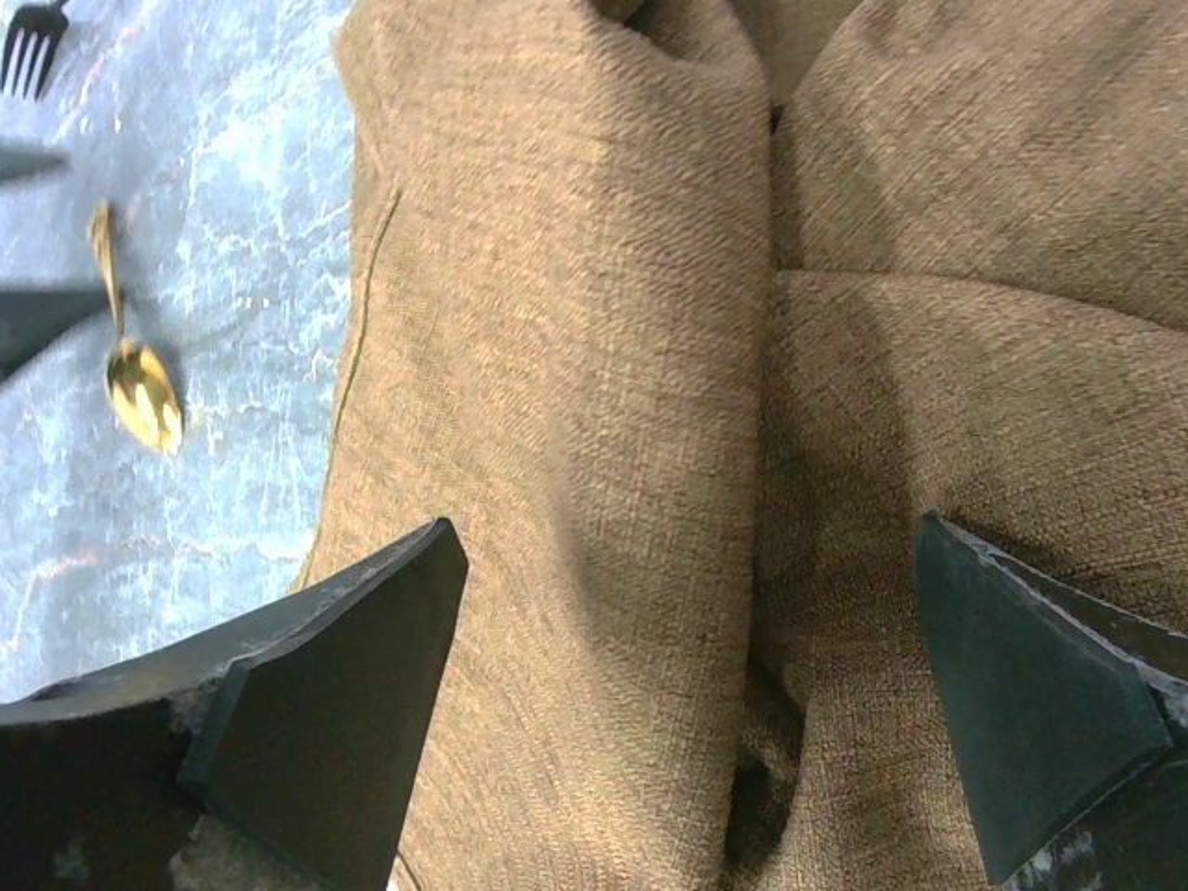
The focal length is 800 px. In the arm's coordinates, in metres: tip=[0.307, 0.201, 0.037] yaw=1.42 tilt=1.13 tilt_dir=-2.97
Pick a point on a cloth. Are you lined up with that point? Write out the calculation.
Cloth: at (1060, 297)
Spot straight below the gripper: (685, 538)
Error right in the picture ≈ 0.064 m
Error up in the picture ≈ 0.040 m
Picture right, in the arm's axes = (cos(yaw), sin(yaw)) = (cos(1.42), sin(1.42)) = (0.150, 0.989)
Picture up, in the arm's axes = (-sin(yaw), cos(yaw)) = (-0.989, 0.150)
Move = error right × picture right + error up × picture up = 0.064 × (0.150, 0.989) + 0.040 × (-0.989, 0.150) = (-0.030, 0.069) m
Target = tip + move = (0.307, 0.201) + (-0.030, 0.069) = (0.277, 0.270) m
Distance to move = √((-0.030)² + 0.069²) = 0.075 m
Lined up (within 0.02 m)? 0.075 ≥ 0.02, so no
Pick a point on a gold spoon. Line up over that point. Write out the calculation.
Gold spoon: at (143, 398)
Spot straight below the gripper: (685, 538)
Error right in the picture ≈ -0.299 m
Error up in the picture ≈ 0.065 m
Picture right, in the arm's axes = (cos(yaw), sin(yaw)) = (cos(1.42), sin(1.42)) = (0.150, 0.989)
Picture up, in the arm's axes = (-sin(yaw), cos(yaw)) = (-0.989, 0.150)
Move = error right × picture right + error up × picture up = -0.299 × (0.150, 0.989) + 0.065 × (-0.989, 0.150) = (-0.109, -0.286) m
Target = tip + move = (0.307, 0.201) + (-0.109, -0.286) = (0.198, -0.085) m
Distance to move = √((-0.109)² + (-0.286)²) = 0.306 m
Lined up already (within 0.02 m)? 0.306 ≥ 0.02, so no
